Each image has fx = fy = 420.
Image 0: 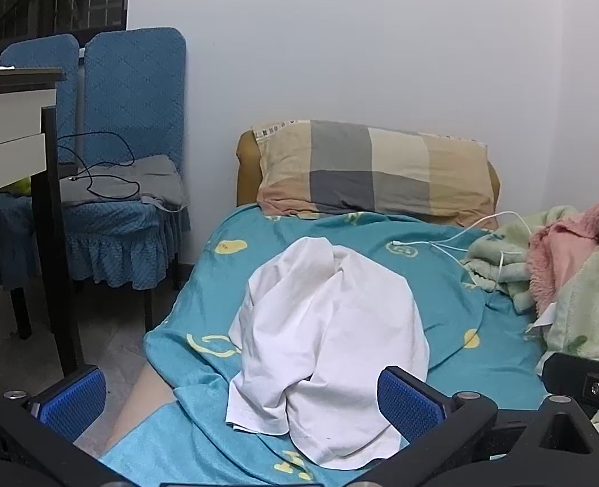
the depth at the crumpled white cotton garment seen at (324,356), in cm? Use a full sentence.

The z-distance from the camera to the crumpled white cotton garment seen at (324,356) is 43.7 centimeters.

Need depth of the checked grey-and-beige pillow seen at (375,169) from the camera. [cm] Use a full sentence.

The camera sees the checked grey-and-beige pillow seen at (375,169) at a depth of 114.7 centimeters.

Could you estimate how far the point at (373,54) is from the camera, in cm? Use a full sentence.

Along the camera's viewing axis, the point at (373,54) is 128.3 centimeters out.

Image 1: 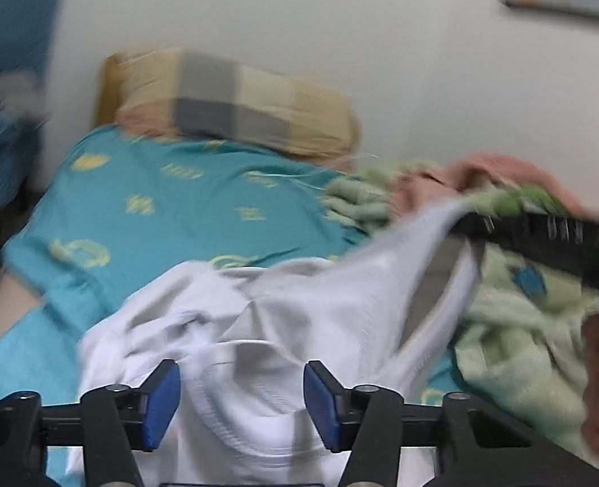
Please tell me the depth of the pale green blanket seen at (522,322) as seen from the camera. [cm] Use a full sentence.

As far as I can tell, the pale green blanket seen at (522,322) is 50.9 centimeters from the camera.

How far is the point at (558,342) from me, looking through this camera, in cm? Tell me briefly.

The scene depth at the point at (558,342) is 45.1 centimeters.

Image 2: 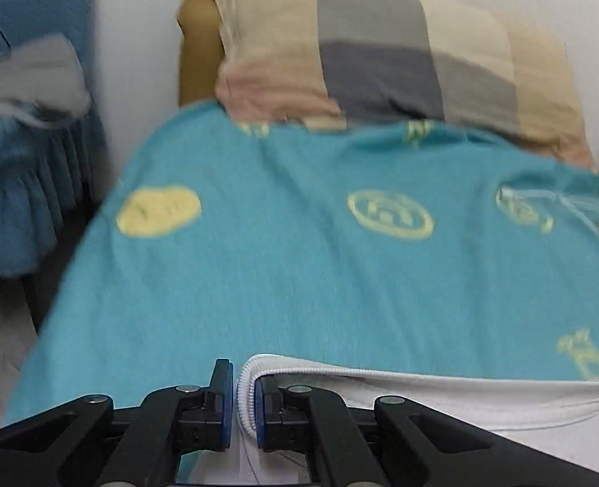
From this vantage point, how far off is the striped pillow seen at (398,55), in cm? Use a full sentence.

The camera sees the striped pillow seen at (398,55) at a depth of 53.4 centimeters.

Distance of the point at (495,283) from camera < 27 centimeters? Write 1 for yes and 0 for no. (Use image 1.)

0

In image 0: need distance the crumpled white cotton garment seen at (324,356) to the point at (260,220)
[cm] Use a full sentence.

The segment joining the crumpled white cotton garment seen at (324,356) and the point at (260,220) has a length of 62.9 centimeters.

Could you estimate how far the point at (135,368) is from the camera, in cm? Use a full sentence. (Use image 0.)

The estimated depth of the point at (135,368) from the camera is 106.1 centimeters.

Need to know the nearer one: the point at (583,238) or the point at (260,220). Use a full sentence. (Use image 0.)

For the point at (583,238) versus the point at (260,220), closer to the camera is the point at (583,238).

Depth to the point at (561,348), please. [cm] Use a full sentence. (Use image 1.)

The point at (561,348) has a depth from the camera of 44.4 centimeters.

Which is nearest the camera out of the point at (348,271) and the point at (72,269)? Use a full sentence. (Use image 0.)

Of the point at (348,271) and the point at (72,269), the lower depth value goes to the point at (348,271).

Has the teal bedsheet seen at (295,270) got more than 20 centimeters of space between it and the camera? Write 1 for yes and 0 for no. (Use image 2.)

1

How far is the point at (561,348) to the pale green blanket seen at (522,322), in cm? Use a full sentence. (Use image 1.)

The actual distance between the point at (561,348) and the pale green blanket seen at (522,322) is close to 7.5 centimeters.

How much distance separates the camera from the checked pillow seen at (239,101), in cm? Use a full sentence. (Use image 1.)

The checked pillow seen at (239,101) is at a depth of 111.3 centimeters.

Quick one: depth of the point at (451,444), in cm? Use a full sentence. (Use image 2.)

The point at (451,444) has a depth from the camera of 7.7 centimeters.

